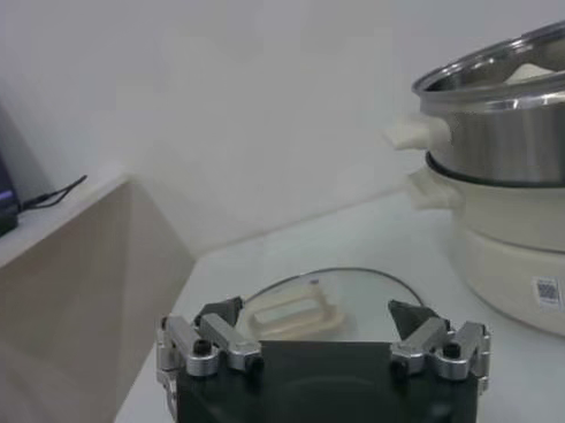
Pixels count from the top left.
Comparing pixel x=453, y=383 and pixel x=493, y=322, the smaller distance from the camera belongs to pixel x=453, y=383.
The estimated distance from pixel x=489, y=130 to pixel x=314, y=160 is 0.424 meters.
Pixel x=364, y=386 sits 0.135 meters from the camera.
